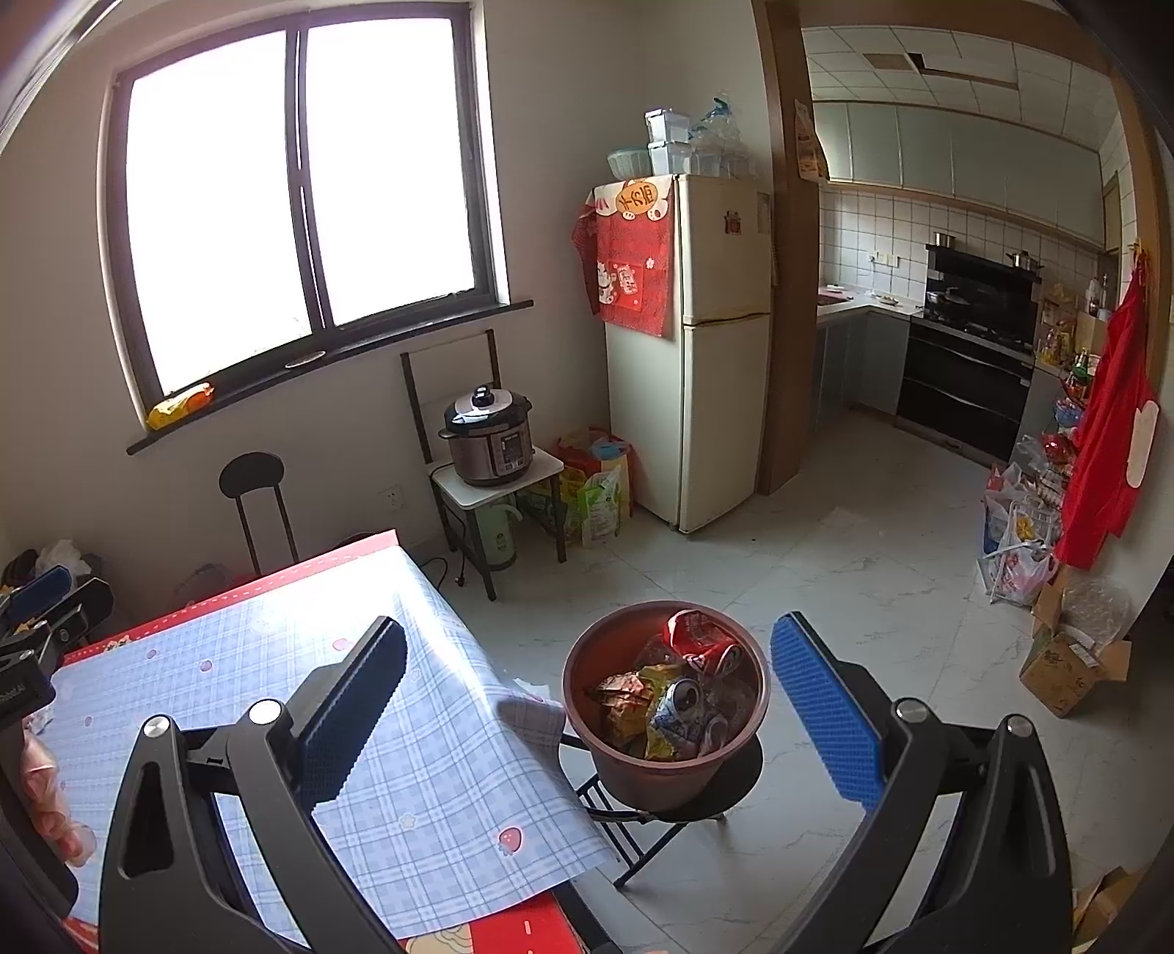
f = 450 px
Input: the rice cooker at pixel (486, 425), width
A) 593 millimeters B) 282 millimeters
Output: B
Input: Estimate the camera's range to the brown bin at pixel (605, 650).
A) 110 millimeters B) 194 millimeters C) 340 millimeters D) 598 millimeters
Output: D
